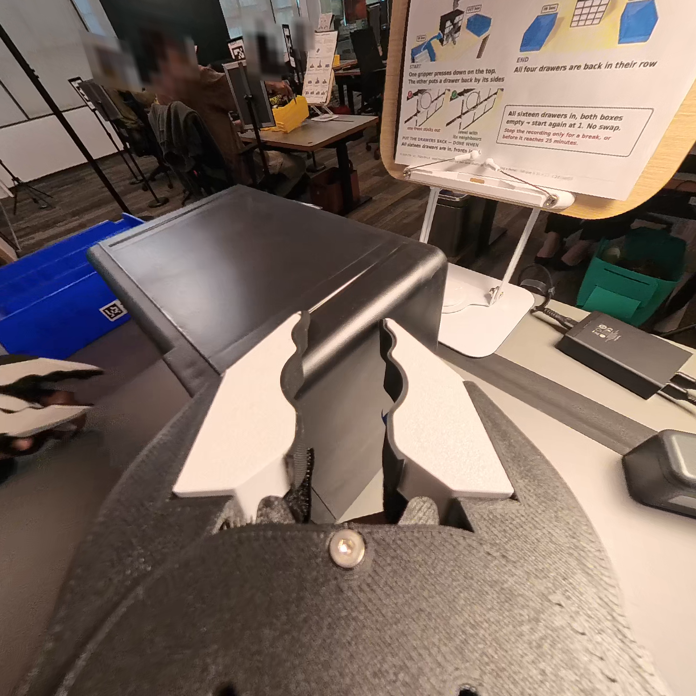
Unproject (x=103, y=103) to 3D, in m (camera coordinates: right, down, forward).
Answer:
(-2.421, -2.421, 2.892)

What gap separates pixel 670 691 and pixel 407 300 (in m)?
0.307

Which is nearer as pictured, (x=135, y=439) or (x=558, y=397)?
(x=558, y=397)

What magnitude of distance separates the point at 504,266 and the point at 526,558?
213.8cm

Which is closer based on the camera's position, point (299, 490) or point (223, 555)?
point (223, 555)

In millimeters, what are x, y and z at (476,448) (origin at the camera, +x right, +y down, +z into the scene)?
(32, 25, 73)

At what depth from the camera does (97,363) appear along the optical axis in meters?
0.477

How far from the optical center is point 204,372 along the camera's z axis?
0.141 metres

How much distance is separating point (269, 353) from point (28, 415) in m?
0.328

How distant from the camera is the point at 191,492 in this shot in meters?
0.062

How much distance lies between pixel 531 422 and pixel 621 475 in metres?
0.082

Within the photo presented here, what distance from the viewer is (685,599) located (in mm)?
216

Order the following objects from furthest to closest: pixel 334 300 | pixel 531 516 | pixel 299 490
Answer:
pixel 299 490 > pixel 334 300 > pixel 531 516

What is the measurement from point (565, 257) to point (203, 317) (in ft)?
6.998

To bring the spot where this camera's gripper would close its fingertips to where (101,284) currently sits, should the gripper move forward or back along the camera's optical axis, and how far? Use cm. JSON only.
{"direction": "forward", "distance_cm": 32.9}

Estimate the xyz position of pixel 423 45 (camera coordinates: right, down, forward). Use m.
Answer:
(0.088, -0.353, 0.340)

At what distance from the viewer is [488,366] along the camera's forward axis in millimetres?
374

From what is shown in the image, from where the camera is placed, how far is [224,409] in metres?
0.082

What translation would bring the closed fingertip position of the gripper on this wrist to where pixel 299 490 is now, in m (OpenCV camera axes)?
(-0.029, 0.104, 0.031)

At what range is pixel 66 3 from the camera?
4.449 meters

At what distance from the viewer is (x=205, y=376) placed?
139mm

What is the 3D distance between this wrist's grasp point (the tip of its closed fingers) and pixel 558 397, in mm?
310

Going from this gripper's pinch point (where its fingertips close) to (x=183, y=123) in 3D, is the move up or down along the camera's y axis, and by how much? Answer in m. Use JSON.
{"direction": "up", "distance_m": 1.268}

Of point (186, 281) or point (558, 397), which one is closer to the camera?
point (186, 281)

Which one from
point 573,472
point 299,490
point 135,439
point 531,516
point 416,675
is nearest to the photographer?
point 416,675

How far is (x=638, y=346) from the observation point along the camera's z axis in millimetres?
333

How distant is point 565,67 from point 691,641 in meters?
0.466
